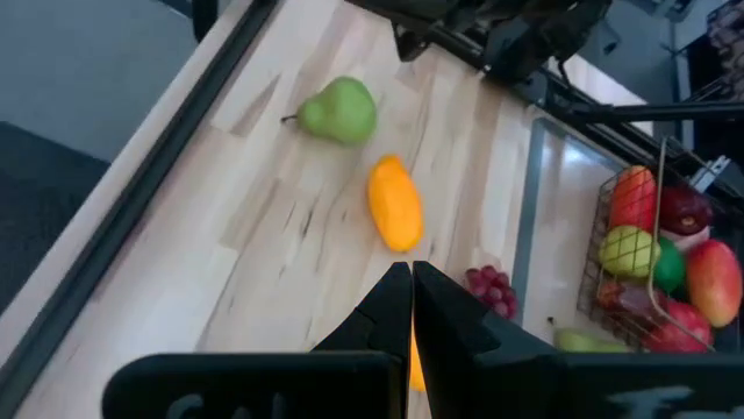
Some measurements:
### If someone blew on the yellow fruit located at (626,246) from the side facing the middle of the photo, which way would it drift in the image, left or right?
right

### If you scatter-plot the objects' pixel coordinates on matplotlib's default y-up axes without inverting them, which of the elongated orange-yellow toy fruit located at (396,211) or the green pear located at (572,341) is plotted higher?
the green pear

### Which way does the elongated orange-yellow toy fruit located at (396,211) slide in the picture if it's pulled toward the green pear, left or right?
right

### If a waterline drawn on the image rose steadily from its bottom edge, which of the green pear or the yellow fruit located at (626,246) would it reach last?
the yellow fruit

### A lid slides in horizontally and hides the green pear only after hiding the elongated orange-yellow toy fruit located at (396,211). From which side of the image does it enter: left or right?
left

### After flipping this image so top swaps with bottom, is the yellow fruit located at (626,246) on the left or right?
right

